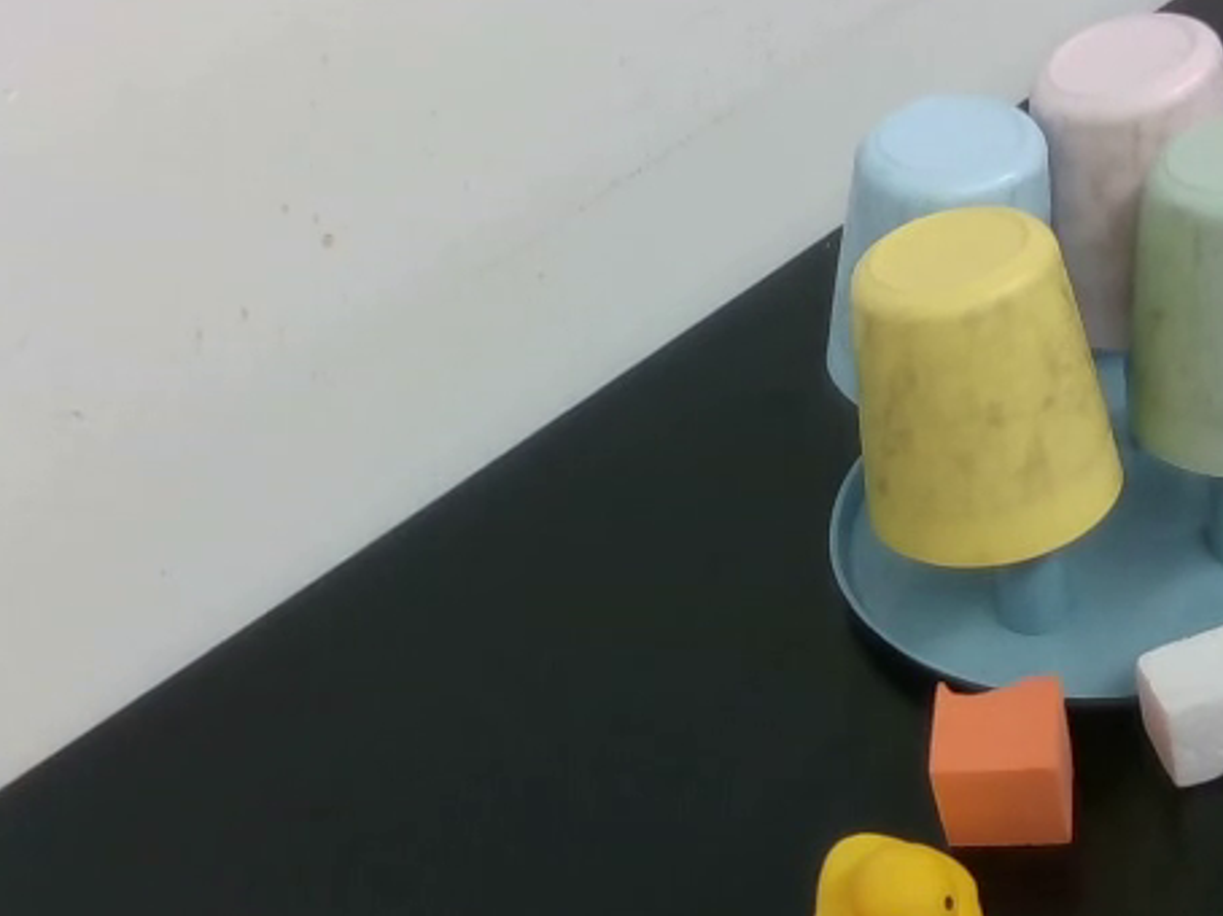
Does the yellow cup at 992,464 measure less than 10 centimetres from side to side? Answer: yes
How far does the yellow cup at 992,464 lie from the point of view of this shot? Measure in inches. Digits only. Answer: 19.2
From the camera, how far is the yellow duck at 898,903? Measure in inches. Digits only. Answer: 18.0
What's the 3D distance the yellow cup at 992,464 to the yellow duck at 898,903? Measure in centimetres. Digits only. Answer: 13.4
